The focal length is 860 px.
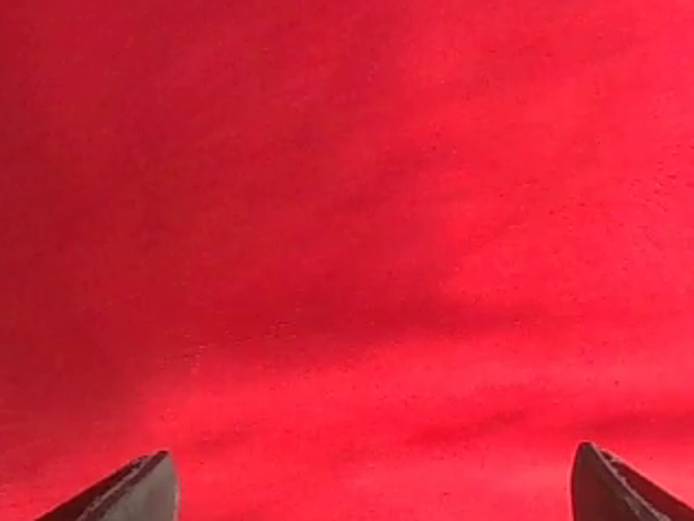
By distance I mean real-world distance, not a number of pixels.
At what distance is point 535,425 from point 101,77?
0.401ft

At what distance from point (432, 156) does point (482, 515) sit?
9.4cm

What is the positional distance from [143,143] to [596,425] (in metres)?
0.128

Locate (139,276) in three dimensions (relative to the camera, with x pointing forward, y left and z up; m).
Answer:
(0.146, 0.035, -0.003)

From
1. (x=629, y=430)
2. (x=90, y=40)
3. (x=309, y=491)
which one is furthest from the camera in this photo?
(x=629, y=430)

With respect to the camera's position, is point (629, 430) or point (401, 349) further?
point (629, 430)

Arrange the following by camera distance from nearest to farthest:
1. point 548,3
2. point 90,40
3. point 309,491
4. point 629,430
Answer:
point 90,40 → point 548,3 → point 309,491 → point 629,430

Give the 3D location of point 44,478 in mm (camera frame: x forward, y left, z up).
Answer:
(154, 55, -40)

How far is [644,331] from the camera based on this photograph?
0.650 ft

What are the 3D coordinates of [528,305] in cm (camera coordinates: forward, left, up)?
(18.1, -3.8, -1.0)

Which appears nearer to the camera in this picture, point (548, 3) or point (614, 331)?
point (548, 3)

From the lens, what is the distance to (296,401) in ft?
0.552

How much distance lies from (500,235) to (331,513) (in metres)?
0.070

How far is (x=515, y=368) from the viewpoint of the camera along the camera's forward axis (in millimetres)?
187

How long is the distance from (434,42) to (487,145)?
2.3 centimetres

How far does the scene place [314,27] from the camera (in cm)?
14.0

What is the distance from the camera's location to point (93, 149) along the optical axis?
135 millimetres

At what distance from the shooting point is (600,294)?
188mm

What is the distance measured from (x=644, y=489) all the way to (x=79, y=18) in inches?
4.06

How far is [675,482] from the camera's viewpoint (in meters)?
0.227

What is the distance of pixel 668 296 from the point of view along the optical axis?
19.7 centimetres

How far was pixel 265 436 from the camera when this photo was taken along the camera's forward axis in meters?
0.169

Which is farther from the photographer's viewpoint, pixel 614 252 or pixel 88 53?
pixel 614 252
